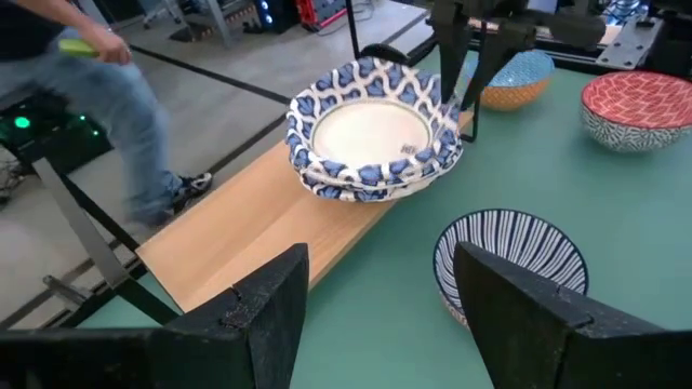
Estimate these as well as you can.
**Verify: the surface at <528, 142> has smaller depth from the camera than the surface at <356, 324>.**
no

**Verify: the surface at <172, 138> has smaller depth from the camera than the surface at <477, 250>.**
no

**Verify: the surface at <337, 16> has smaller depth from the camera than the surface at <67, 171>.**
no

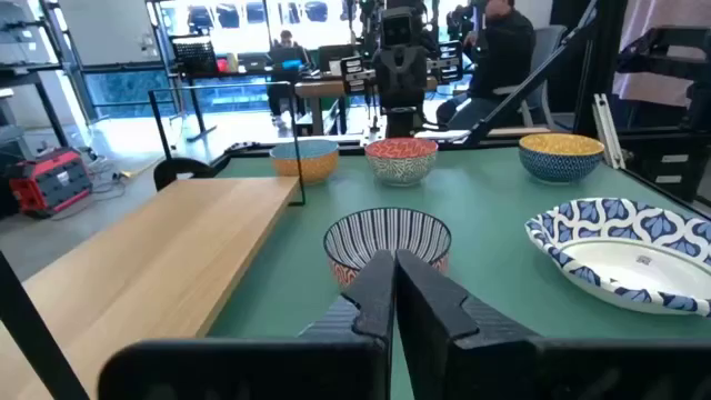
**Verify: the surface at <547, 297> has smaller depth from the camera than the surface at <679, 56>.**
yes

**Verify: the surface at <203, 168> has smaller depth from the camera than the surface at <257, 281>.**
no

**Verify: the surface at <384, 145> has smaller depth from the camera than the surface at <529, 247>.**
no

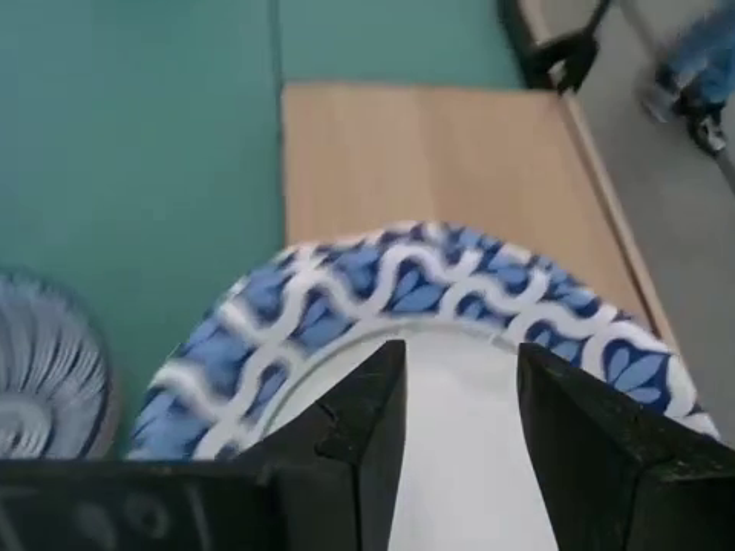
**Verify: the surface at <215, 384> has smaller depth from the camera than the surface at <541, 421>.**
no

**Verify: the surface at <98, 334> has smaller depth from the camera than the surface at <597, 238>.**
yes

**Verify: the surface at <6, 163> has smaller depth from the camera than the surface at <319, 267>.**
no

